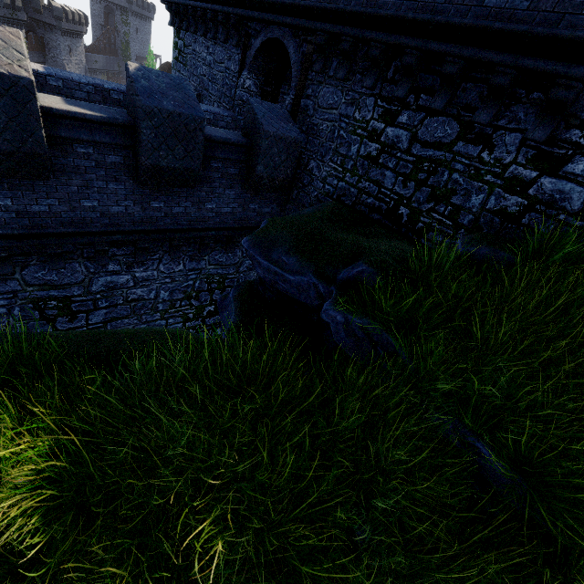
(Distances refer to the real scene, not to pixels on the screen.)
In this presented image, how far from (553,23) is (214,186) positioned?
7.40 metres

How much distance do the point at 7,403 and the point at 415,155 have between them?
26.9ft

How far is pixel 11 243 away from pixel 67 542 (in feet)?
22.5

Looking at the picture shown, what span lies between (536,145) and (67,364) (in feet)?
27.7

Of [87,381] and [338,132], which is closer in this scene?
[87,381]

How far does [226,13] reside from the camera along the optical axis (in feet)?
35.1

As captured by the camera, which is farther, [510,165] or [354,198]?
[354,198]

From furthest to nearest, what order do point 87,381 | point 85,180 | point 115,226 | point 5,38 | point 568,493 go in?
1. point 115,226
2. point 85,180
3. point 5,38
4. point 87,381
5. point 568,493

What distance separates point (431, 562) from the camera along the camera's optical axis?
276 centimetres

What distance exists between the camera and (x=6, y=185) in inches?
228

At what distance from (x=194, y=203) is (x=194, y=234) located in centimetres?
104

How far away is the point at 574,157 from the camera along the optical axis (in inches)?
188

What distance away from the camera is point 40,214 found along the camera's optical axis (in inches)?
252

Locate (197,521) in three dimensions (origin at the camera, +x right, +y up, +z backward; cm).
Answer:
(-82, -200, -254)

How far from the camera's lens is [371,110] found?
7371 mm

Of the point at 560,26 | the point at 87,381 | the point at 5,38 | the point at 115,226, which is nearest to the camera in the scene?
the point at 87,381

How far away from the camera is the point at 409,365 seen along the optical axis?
385 centimetres

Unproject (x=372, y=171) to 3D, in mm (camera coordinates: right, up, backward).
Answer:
(2110, 3159, -7629)

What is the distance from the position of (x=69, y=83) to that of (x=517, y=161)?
11365 mm

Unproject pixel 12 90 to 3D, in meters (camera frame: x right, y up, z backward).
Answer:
(-4.54, 3.26, -4.74)

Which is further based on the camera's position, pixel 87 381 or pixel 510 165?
pixel 510 165

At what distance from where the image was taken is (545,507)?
283cm

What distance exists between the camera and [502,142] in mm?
5473
